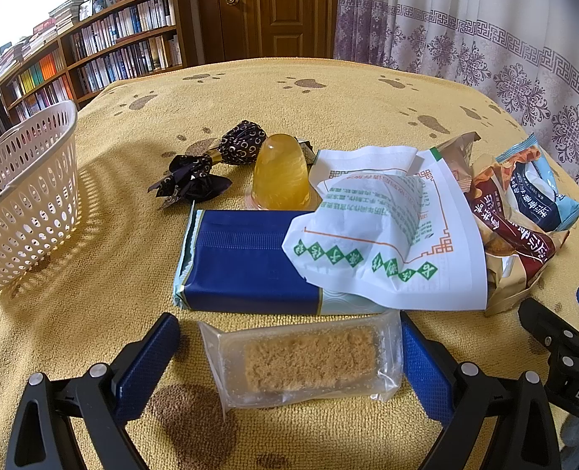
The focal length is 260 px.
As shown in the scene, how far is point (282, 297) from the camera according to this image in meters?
0.106

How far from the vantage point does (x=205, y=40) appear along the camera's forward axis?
1173 mm

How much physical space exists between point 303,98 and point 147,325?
0.890 feet

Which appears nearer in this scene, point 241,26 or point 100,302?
point 100,302

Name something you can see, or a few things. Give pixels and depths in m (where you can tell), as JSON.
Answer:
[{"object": "black patterned twist-wrapped sweet", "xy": [209, 166], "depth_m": 0.158}, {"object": "desk", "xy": [74, 334], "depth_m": 0.097}, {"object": "clear-wrapped crumb bar", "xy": [305, 363]}, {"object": "amber jelly cup", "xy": [281, 179], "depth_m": 0.136}, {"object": "dark blue flat pack", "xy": [242, 263], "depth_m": 0.114}]

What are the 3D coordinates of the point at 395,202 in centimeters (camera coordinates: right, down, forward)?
(3.8, -1.2, 8.8)

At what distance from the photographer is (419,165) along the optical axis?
0.123 meters

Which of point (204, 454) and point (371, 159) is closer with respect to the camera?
point (204, 454)

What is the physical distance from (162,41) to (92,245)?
147.1 centimetres

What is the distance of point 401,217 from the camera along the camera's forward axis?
0.277 ft

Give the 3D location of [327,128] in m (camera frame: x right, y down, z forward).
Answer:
(0.035, -0.098, 0.222)

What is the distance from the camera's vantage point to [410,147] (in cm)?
12.9

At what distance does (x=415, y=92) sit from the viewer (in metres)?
0.315

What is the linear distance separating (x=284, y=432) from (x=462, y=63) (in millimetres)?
892

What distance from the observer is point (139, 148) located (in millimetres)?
200

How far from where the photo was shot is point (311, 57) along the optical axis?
133.1cm

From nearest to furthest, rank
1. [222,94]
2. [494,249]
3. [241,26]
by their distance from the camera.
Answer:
[494,249] → [222,94] → [241,26]
